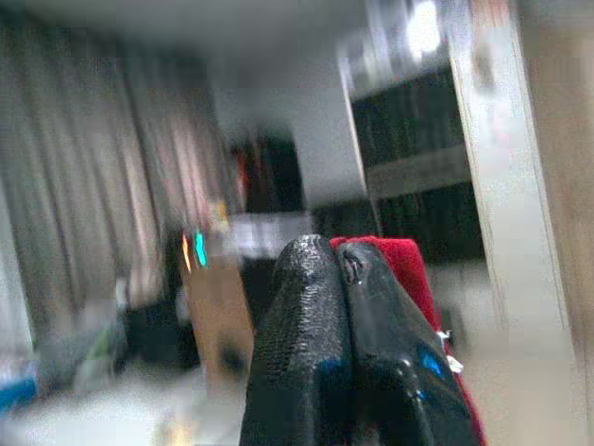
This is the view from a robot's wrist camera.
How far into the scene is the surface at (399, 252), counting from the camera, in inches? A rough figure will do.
4 in
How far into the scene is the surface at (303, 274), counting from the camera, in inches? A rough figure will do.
3 in
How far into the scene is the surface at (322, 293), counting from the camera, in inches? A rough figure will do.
3 in
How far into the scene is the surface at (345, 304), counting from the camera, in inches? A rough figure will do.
3 in
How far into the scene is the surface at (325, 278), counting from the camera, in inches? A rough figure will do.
3 in
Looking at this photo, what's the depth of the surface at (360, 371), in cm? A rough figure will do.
6 cm
